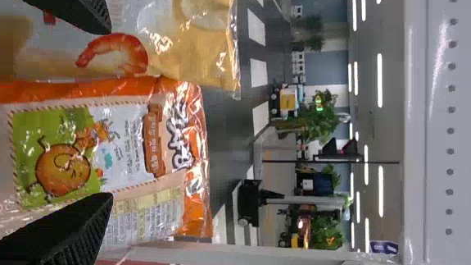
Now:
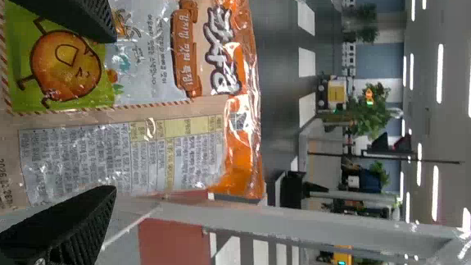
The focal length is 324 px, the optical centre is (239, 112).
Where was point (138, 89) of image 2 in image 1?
[118, 179]
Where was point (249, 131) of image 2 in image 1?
[201, 192]
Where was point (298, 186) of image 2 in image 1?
[255, 194]
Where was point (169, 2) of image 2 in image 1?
[140, 108]
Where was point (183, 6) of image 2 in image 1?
[151, 109]
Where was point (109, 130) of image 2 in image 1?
hidden
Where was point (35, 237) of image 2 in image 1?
on the gripper
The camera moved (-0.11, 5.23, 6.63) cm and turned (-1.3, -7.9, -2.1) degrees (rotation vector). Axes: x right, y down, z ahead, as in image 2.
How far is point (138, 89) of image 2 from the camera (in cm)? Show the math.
In image 1: (118, 179)
Lens distortion: small
With the camera's turn undone = (118, 179) rotated by (1.3, 7.9, 2.1) degrees = (165, 165)
Disparity in y = 165 - 89 = 76 px
Pixels from centre = 165 - 112 = 53 px
Depth = (focal length * move down - pixels from centre * move ahead) / disparity = (324 * 5.23 - 53 * 6.63) / 76 = (1694.52 - 351.39) / 76 = 1343.13 / 76 = 17.7 cm
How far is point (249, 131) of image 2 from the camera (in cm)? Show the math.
In image 1: (201, 192)
Lens distortion: small
With the camera's turn undone = (201, 192) rotated by (1.3, 7.9, 2.1) degrees = (243, 183)
Disparity in y = 183 - 131 = 52 px
Pixels from centre = 183 - 112 = 71 px
Depth = (focal length * move down - pixels from centre * move ahead) / disparity = (324 * 5.23 - 71 * 6.63) / 52 = (1694.52 - 470.73) / 52 = 1223.79 / 52 = 23.5 cm
